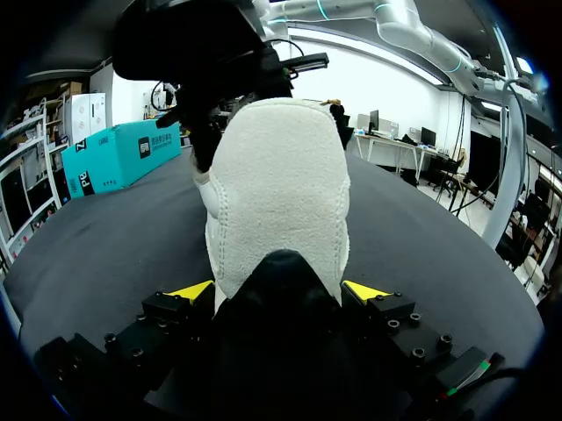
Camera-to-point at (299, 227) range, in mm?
76
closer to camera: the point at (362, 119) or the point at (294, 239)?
point at (294, 239)
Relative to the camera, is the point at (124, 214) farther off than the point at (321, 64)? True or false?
True
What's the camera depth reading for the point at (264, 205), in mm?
76
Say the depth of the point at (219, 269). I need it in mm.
80
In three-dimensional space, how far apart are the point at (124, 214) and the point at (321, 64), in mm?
318
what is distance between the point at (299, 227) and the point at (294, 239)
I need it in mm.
5
